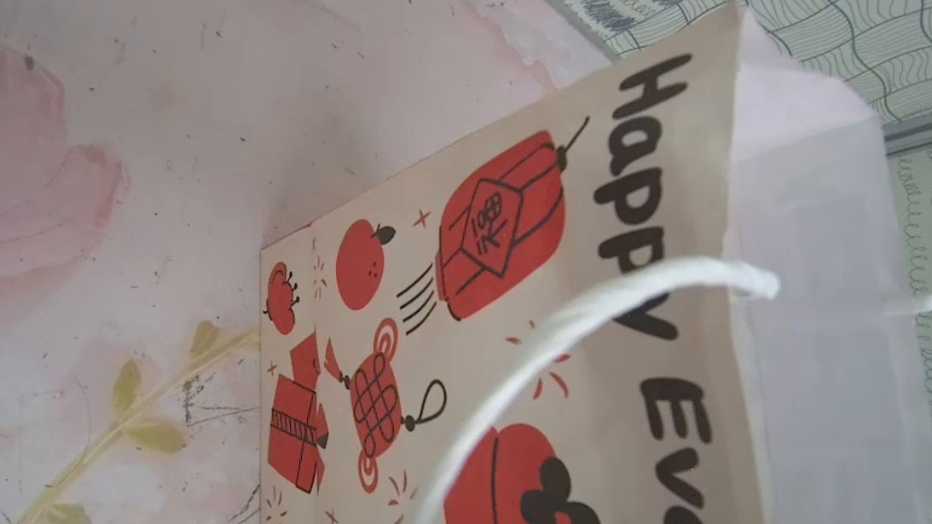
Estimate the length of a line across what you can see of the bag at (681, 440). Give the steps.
Actual size ≈ 28.3 cm
Edge pixels: (262, 495), (928, 408)
Apparent size = √((928 - 262)² + (495 - 408)²) = 672 px
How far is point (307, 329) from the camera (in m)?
0.28
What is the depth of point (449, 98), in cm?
46.2
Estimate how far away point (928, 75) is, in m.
0.67
